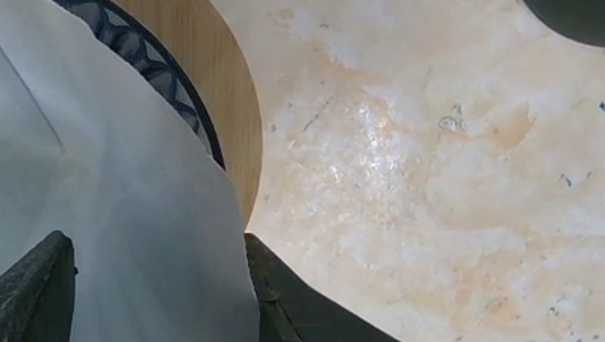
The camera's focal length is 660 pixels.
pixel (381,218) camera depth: 301 mm.
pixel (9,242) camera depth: 127 mm.
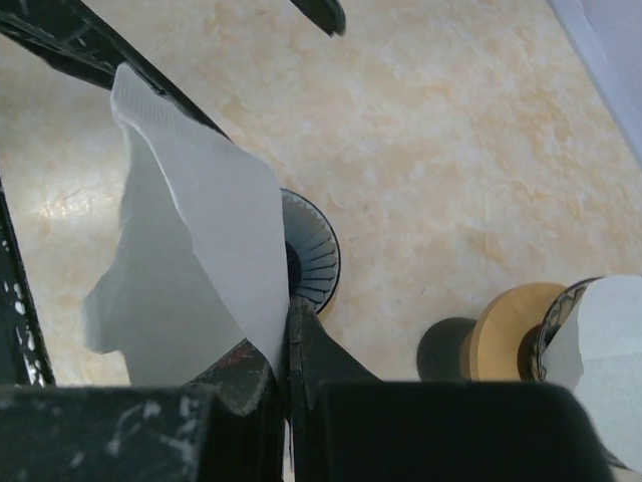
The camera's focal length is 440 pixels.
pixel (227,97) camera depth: 475 mm.
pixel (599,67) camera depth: 585 mm.
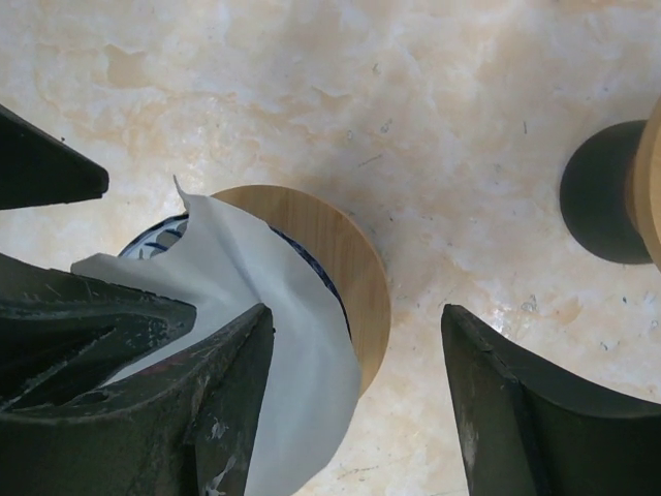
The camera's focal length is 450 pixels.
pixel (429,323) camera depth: 305 mm.
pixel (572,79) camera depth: 276 mm.
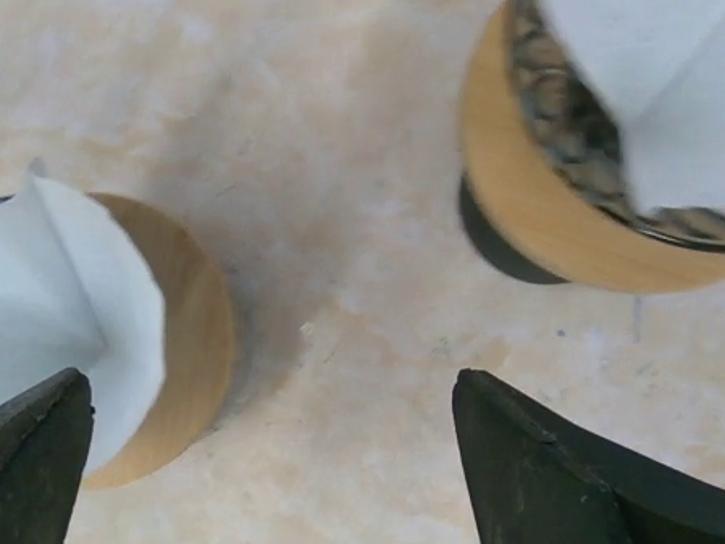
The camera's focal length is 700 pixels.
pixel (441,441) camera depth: 370 mm.
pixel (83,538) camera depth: 368 mm.
